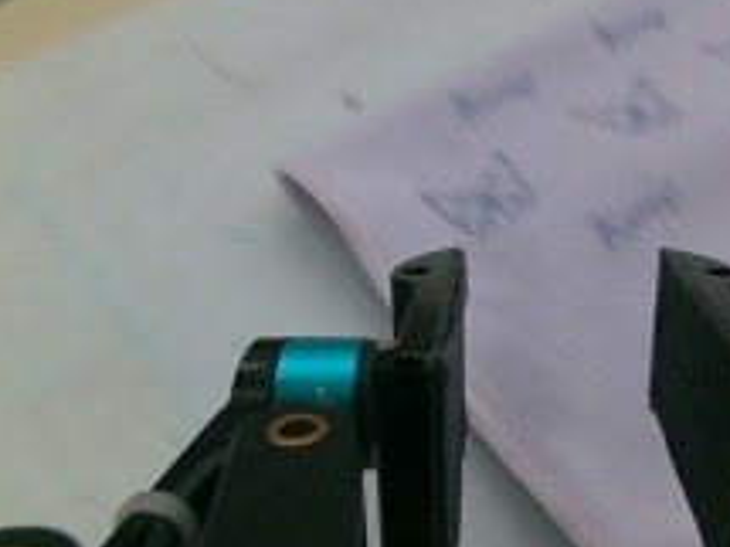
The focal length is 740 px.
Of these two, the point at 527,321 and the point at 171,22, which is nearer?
the point at 527,321

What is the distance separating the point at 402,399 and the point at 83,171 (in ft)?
0.596

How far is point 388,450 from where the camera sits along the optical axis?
0.252ft

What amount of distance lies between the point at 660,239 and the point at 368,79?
0.353 ft

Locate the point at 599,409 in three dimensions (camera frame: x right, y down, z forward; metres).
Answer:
(0.054, 0.031, 0.162)

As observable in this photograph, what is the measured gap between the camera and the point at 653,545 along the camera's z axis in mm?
144

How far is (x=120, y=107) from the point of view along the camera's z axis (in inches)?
9.69

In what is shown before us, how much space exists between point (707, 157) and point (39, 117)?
0.205 m

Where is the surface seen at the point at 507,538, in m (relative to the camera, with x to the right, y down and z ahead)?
(0.030, 0.055, 0.149)

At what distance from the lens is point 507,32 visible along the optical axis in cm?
24.6

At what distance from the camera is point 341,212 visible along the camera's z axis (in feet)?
0.682

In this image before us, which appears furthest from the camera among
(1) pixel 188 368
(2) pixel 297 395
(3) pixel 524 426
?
(1) pixel 188 368

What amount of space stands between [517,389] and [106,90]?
0.548 ft

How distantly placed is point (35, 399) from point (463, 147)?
0.128 metres

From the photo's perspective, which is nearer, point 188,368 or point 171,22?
point 188,368

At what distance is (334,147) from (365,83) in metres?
0.030

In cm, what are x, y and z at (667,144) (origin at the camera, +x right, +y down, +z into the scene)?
(8.9, -3.8, 20.7)

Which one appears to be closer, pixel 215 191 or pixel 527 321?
pixel 527 321

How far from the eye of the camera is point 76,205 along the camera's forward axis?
22.3cm

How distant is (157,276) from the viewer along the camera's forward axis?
203 millimetres

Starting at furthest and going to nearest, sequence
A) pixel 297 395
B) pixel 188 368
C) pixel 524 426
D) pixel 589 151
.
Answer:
1. pixel 589 151
2. pixel 188 368
3. pixel 524 426
4. pixel 297 395

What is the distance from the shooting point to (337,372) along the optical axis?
0.274 feet

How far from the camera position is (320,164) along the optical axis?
220 mm
